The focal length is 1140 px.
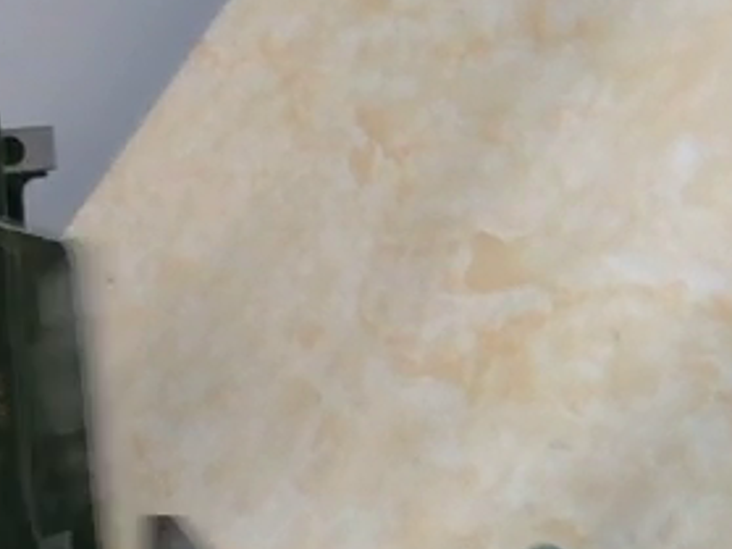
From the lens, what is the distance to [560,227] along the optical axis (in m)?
0.478

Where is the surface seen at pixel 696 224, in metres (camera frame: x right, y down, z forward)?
(0.113, -0.016, 0.442)

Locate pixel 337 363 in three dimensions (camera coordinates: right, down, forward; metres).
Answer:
(-0.015, 0.040, 0.518)

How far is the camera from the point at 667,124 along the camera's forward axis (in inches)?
18.54

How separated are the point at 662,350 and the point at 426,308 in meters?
0.109

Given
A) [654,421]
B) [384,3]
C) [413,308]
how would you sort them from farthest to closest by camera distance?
1. [384,3]
2. [413,308]
3. [654,421]

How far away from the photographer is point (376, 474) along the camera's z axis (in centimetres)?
47.2

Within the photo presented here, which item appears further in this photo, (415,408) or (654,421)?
(415,408)

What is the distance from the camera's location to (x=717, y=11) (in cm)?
48.4

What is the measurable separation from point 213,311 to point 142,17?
0.845 feet

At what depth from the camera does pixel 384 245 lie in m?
0.535

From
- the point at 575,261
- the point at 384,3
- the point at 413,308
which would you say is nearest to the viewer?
the point at 575,261

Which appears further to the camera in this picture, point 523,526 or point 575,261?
point 575,261

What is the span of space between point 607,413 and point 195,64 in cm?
39.9

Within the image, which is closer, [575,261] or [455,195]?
[575,261]

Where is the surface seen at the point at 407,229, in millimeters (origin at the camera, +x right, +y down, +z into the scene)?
(16, -19, 530)

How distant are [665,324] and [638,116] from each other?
0.094 m

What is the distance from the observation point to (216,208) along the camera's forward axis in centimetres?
63.4

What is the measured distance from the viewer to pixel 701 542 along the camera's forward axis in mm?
380

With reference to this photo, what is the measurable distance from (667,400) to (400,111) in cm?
21.9

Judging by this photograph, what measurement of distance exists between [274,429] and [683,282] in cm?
18.7

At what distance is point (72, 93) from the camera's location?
0.748 meters

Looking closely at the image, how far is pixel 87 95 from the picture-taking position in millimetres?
755
